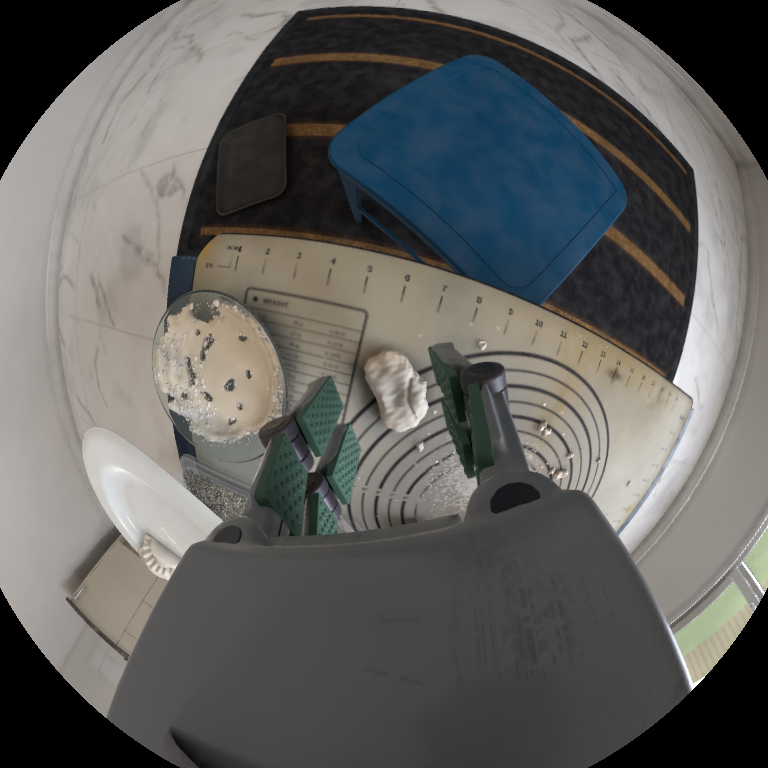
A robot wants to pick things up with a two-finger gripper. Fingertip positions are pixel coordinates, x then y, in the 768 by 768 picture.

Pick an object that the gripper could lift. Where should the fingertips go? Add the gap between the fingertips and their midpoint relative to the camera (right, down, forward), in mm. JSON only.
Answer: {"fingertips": [[361, 399], [439, 374]], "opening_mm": 58, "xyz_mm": [11, 2, 182]}

